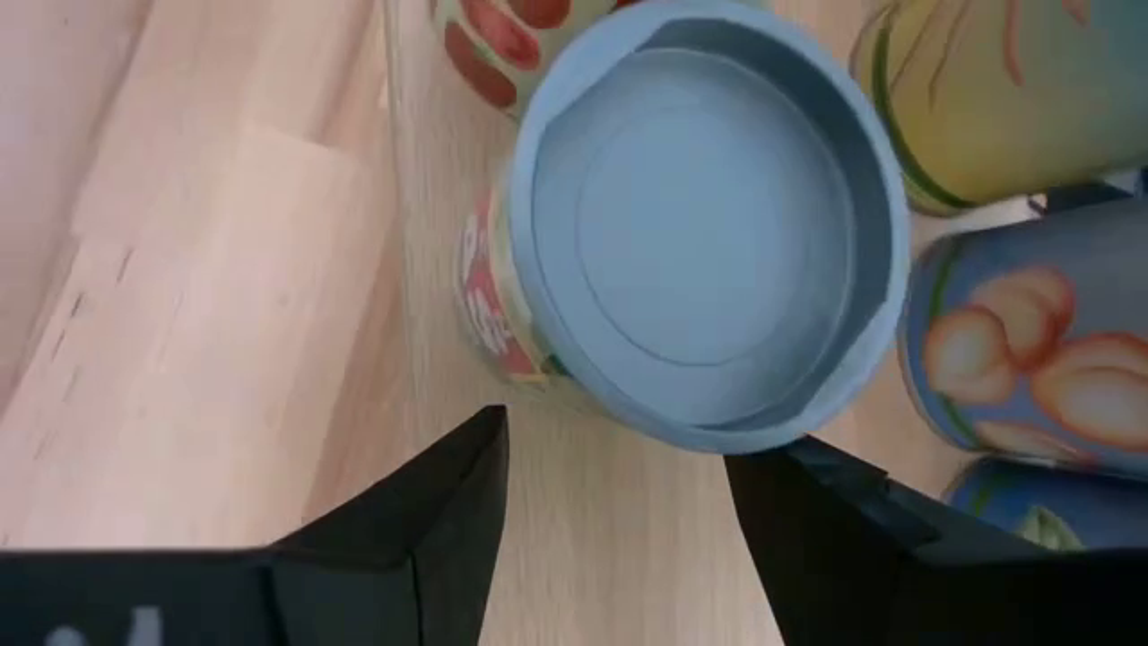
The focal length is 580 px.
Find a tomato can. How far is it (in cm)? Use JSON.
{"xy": [1026, 307], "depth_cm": 13.5}
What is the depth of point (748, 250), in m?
0.080
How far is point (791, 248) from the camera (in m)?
0.081
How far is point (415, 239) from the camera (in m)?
0.123
